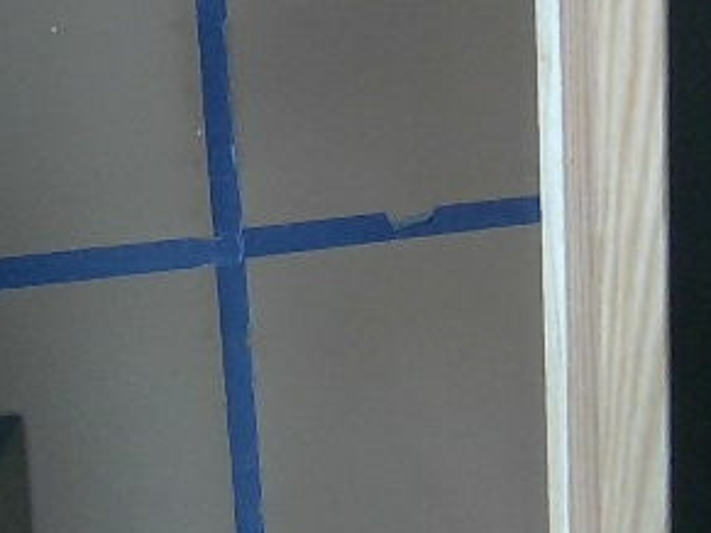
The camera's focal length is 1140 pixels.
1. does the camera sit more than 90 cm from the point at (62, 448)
No.
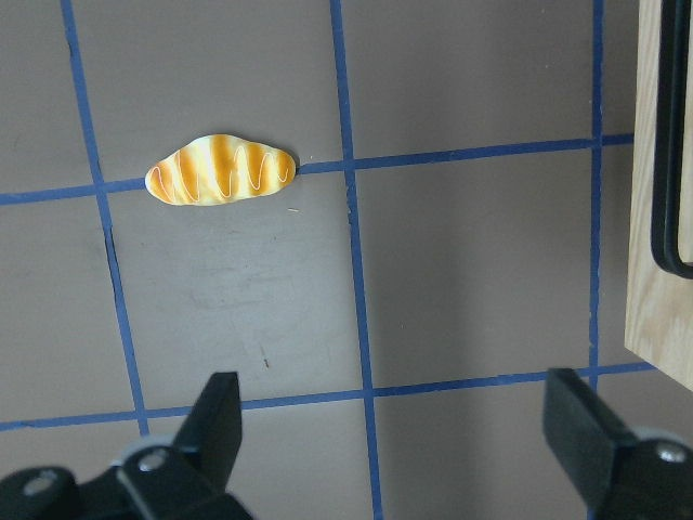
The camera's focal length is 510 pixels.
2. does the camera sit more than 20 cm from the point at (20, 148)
Yes.
